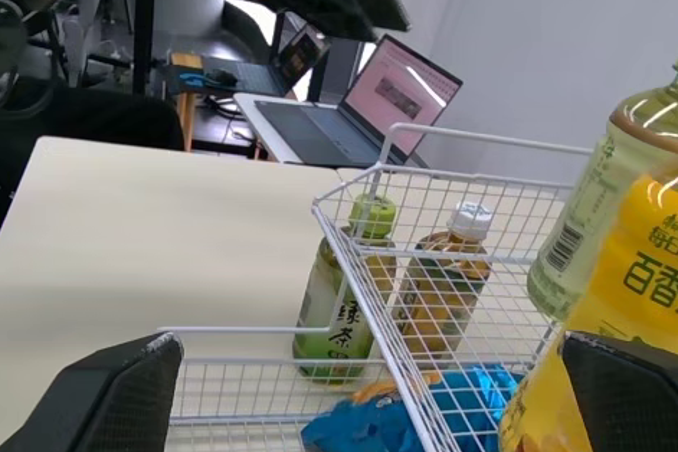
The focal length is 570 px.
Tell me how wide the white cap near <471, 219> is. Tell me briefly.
I'd put it at 1.0 inches.
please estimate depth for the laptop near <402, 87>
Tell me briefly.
Its depth is about 47.9 inches.
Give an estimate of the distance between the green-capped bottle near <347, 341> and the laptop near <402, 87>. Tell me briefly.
Looks like 37.6 inches.
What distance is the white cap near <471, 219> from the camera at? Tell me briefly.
15.6 inches.
